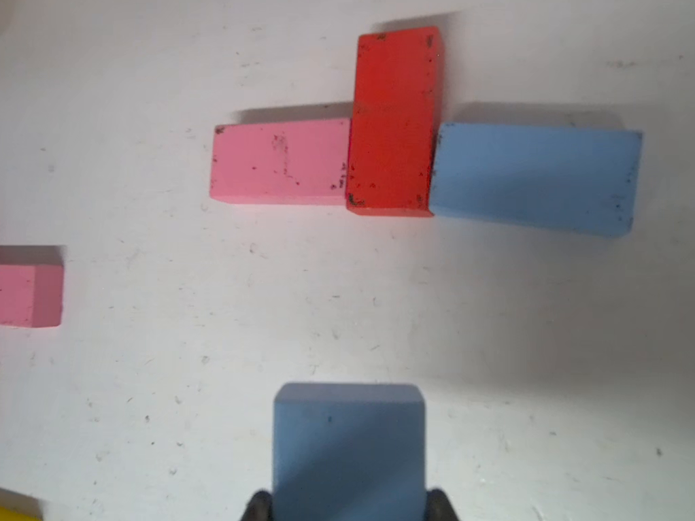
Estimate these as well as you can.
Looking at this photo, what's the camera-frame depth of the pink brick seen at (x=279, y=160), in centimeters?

17.4 cm.

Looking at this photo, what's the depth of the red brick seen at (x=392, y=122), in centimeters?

15.9 cm.

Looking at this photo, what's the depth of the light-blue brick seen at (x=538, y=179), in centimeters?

14.2 cm.

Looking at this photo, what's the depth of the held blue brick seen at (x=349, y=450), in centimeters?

8.4 cm.

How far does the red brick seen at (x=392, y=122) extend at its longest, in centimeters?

6.1 cm.

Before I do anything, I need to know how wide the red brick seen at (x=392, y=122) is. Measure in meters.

0.031 m.

